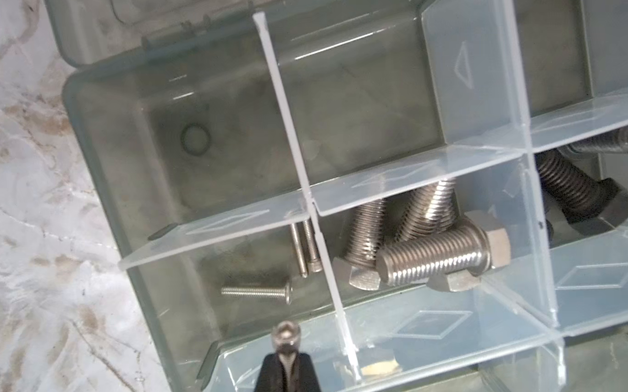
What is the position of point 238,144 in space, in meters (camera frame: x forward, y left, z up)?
(0.154, 0.038, 0.024)

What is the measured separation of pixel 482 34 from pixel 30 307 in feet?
0.811

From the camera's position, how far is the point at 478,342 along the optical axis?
0.121 meters

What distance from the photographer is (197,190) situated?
15.6 centimetres

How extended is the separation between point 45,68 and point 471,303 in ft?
0.747

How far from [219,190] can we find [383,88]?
3.71 inches

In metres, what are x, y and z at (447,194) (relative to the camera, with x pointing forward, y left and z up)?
(0.137, -0.056, 0.000)

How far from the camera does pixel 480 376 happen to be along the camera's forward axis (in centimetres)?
18.3

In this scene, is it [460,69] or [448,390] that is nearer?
[460,69]

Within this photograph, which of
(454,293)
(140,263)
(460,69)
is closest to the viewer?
(140,263)

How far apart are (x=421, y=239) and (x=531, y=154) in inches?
1.86

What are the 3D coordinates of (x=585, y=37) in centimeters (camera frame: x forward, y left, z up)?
(15.4, -12.5, 6.9)

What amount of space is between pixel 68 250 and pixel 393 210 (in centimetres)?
17.4

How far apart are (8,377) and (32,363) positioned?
0.70 inches

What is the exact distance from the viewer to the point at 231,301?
167 millimetres

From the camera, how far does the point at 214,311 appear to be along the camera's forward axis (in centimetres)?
16.7

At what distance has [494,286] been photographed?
14.6cm

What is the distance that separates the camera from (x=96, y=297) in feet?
0.539

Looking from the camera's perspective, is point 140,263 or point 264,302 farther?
point 264,302

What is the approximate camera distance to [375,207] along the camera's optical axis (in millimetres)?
149

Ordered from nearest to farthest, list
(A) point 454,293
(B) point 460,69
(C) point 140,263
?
1. (C) point 140,263
2. (B) point 460,69
3. (A) point 454,293

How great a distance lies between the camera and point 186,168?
15.4 centimetres

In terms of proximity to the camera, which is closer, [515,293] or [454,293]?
[515,293]
